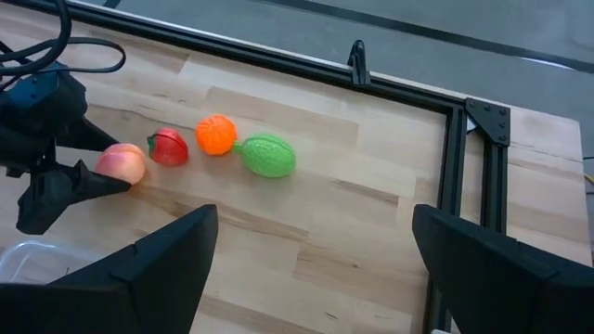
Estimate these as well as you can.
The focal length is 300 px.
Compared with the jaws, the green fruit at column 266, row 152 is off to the left.
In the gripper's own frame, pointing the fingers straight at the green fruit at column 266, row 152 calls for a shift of 5 centimeters left and 6 centimeters down.
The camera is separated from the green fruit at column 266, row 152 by 36 centimeters.
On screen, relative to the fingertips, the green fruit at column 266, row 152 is higher.
